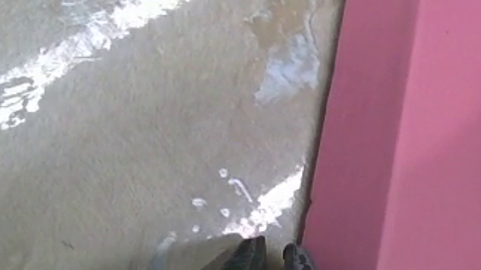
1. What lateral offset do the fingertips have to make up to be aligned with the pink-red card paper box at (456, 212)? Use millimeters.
48 to the right
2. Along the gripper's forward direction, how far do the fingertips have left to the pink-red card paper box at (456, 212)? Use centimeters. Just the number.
1
